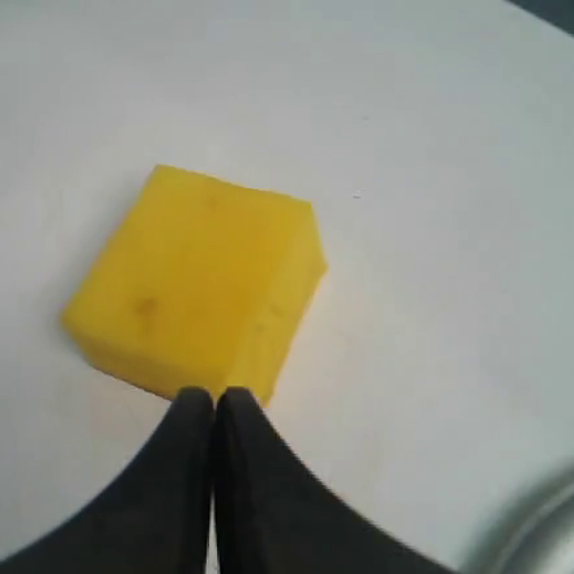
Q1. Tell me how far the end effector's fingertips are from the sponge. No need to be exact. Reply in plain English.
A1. From the end effector fingertips to the sponge it is 22 cm.

